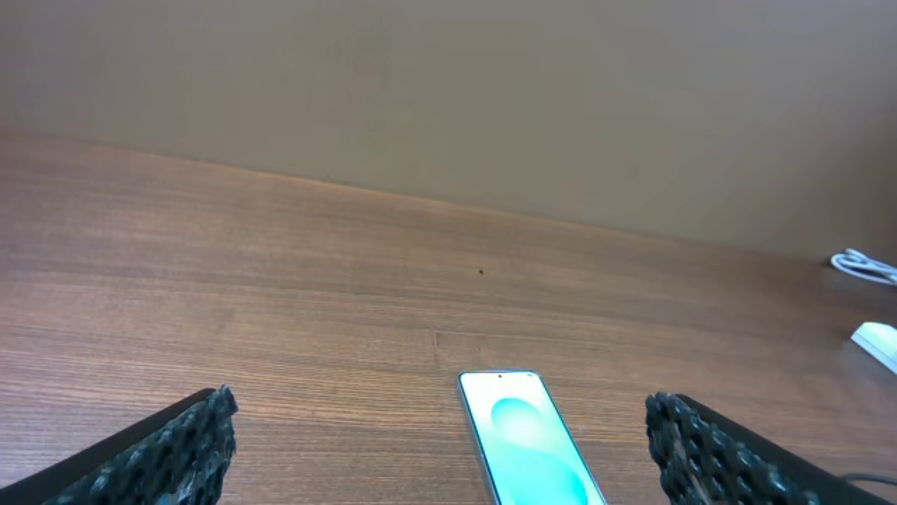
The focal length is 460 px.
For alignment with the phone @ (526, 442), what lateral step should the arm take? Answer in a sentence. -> The TCP must translate sideways to align with the phone @ (526, 442), by 2.0 in to the right.
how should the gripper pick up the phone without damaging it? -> grip it gently by its side edges and avoid pressing hard on the screen.
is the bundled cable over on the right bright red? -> no, the bundled cable on the right is white.
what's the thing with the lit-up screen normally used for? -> it's a phone, so it's for calls, messages and running apps.
